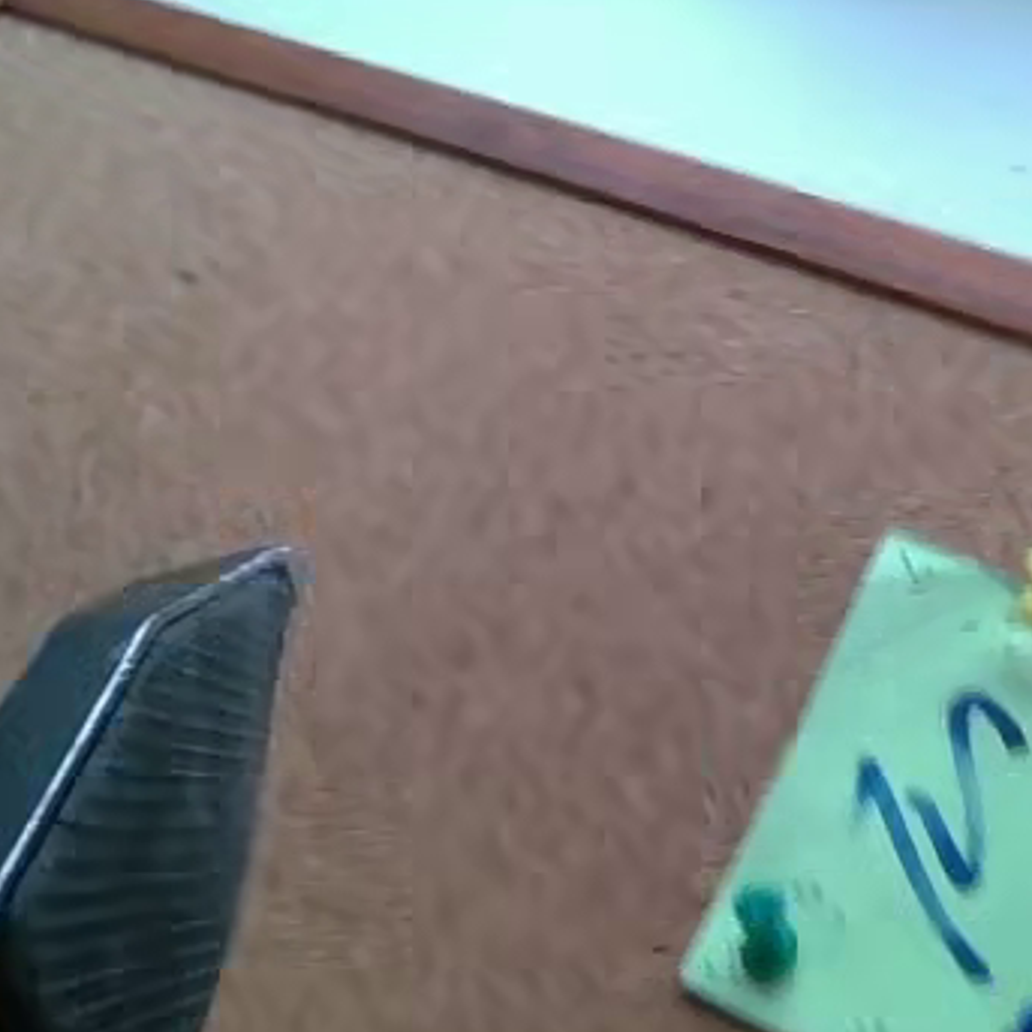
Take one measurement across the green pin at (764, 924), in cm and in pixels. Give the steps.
Physical size ≈ 1.3 cm
Endpoints: (760, 887), (772, 985)
Size in pixels = √((772 − 760)² + (985 − 887)²) = 99 px
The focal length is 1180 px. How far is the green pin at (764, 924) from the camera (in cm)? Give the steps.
Depth = focal length × physical size / size in pixels = 1180 × 1.3 / 99 = 15.5 cm
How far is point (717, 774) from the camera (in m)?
0.17
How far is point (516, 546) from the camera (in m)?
0.20
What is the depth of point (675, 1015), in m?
0.15
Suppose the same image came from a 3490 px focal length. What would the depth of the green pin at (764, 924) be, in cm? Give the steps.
Depth = focal length × physical size / size in pixels = 3490 × 1.3 / 99 = 45.8 cm
